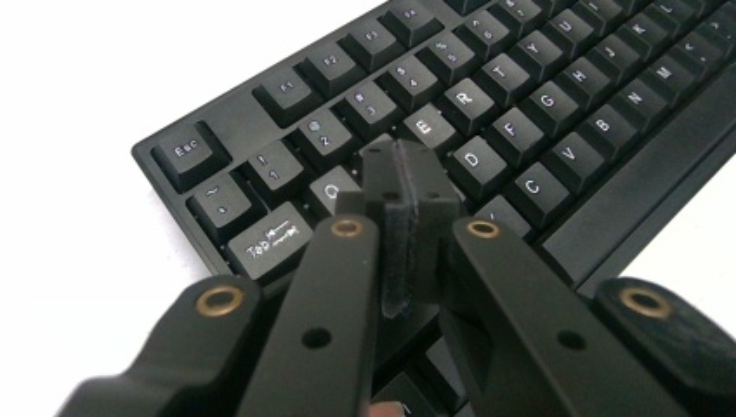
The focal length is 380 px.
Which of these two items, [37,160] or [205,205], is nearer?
[205,205]

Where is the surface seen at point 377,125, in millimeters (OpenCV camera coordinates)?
(4, -27, 124)

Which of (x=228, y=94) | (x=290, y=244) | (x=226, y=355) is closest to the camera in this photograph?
(x=226, y=355)

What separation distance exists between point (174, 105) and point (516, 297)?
0.453 feet

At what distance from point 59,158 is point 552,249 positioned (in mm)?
168

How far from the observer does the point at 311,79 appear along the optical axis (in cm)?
13.2

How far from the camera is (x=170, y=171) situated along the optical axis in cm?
11.5

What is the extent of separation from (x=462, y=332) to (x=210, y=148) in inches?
3.58

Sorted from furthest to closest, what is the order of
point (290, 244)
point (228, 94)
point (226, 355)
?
point (228, 94) > point (290, 244) > point (226, 355)

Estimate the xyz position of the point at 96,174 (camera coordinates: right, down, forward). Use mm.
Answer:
(-95, -12, 131)

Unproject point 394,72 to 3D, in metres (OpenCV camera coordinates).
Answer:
(0.010, -0.047, 0.131)

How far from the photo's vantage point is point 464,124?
0.127 m

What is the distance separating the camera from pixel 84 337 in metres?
0.112

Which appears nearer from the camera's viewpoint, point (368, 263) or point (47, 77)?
point (368, 263)

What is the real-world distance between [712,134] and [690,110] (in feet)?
0.036

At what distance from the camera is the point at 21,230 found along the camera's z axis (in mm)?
123

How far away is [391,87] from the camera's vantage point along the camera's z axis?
0.432ft

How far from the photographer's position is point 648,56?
14.3cm

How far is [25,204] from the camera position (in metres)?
0.126

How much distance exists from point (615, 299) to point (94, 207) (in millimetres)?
150

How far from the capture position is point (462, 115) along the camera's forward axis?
12.7 centimetres

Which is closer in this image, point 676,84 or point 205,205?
point 205,205

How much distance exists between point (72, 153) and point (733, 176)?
0.248 m
